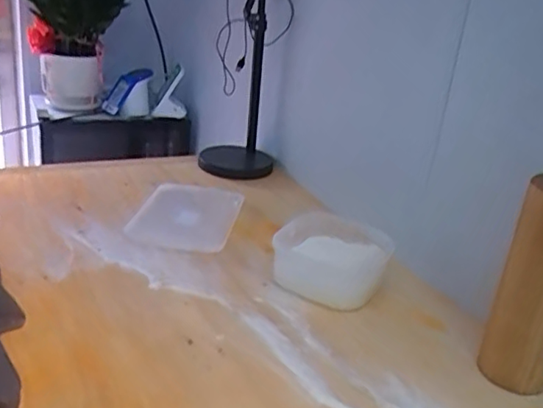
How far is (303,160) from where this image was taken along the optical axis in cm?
123.2

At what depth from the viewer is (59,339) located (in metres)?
0.66

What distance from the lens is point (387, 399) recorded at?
2.103ft

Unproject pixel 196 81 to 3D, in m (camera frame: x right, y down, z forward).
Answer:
(-0.200, -0.327, 1.549)

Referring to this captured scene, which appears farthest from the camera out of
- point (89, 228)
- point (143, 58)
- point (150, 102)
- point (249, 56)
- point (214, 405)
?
point (143, 58)

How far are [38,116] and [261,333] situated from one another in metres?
1.06

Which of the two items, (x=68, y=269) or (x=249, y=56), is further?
(x=249, y=56)

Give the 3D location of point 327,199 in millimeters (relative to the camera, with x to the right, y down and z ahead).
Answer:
(114, -8, 1169)

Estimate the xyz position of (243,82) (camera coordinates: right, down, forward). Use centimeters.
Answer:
(-6.1, -26.1, 124.7)

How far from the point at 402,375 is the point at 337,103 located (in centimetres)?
61.7

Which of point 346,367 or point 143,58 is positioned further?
point 143,58

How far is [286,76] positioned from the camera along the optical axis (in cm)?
123.8

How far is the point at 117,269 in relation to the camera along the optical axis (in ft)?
2.72

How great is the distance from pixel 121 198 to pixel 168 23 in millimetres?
781

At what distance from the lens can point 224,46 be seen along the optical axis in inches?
48.58

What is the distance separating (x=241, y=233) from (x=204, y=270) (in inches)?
5.21

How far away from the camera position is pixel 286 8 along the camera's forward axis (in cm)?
116.6

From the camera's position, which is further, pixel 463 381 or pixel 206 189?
pixel 206 189

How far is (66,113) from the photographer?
159.0 centimetres

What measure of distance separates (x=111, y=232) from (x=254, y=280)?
24.8 centimetres

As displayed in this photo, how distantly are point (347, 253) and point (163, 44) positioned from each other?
1.13 metres

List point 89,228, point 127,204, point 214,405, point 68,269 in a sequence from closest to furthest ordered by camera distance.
point 214,405
point 68,269
point 89,228
point 127,204

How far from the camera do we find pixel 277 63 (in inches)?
49.36
